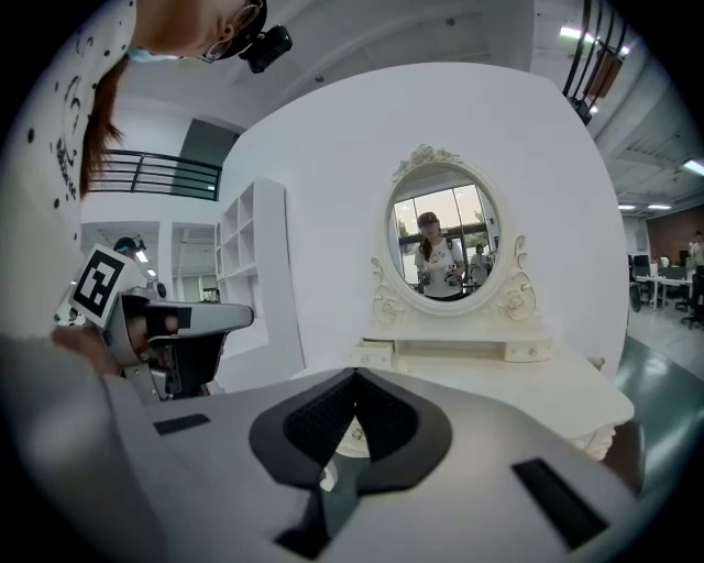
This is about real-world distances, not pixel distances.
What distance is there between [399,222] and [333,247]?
1.311ft

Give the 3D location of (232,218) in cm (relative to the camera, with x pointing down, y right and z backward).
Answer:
(-64.9, -119.1, -134.9)

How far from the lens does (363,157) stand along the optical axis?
76.6 cm

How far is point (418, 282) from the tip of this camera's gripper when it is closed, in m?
0.632

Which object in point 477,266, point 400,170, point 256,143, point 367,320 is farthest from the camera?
point 256,143

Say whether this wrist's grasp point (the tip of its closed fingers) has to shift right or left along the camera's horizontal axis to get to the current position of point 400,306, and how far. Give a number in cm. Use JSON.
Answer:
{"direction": "right", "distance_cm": 20.4}

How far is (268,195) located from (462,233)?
4.024ft

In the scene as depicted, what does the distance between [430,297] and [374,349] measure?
1.024ft

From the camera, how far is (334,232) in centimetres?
91.6

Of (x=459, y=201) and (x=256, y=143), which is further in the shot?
(x=256, y=143)

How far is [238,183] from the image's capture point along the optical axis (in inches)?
69.74

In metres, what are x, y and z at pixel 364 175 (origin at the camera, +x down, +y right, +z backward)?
(-0.569, 0.050, -0.775)

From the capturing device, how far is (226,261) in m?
1.342

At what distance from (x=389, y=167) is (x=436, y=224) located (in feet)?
1.201

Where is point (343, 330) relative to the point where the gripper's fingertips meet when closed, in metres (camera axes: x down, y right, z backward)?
(0.211, -0.058, -0.835)

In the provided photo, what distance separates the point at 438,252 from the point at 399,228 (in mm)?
195

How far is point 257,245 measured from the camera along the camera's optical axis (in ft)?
3.177

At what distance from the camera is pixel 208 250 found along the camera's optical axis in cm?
281.3

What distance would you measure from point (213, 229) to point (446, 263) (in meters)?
3.657

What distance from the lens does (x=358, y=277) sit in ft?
2.807

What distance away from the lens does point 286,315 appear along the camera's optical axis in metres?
1.108

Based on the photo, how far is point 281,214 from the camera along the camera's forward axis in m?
1.124

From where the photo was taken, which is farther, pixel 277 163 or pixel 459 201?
pixel 277 163

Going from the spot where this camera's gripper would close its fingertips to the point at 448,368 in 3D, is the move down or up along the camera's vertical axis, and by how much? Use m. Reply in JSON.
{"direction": "down", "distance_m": 0.232}

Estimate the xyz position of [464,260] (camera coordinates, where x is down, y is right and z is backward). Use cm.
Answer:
(-9.6, 42.6, -57.6)

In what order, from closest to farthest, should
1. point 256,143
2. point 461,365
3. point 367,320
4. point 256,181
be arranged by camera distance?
point 461,365 < point 367,320 < point 256,181 < point 256,143

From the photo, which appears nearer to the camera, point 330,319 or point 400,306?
point 400,306
